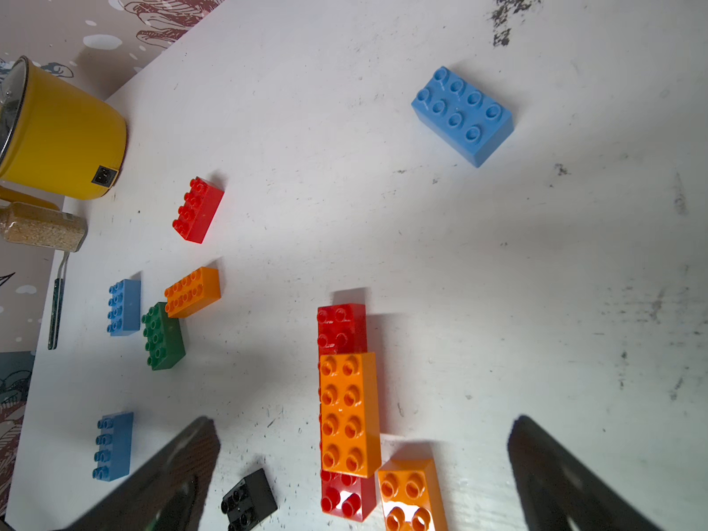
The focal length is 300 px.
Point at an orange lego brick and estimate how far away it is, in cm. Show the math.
Position in the image: (195, 292)
Opposite edges: (165, 308), (218, 277)
Size in pixels = √((218 - 165)² + (308 - 277)²) = 61 px
Physical size ≈ 6.6 cm
Distance from the camera = focal length · physical size / size in pixels = 300 · 6.6 / 61 = 32.5 cm
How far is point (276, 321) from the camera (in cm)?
27.2
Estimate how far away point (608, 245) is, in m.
0.16
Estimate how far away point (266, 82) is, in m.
0.34
